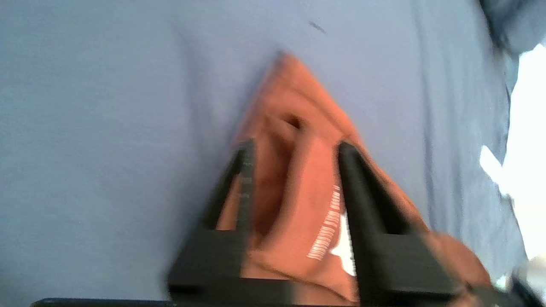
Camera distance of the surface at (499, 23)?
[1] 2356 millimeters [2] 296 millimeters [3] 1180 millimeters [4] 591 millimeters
[4]
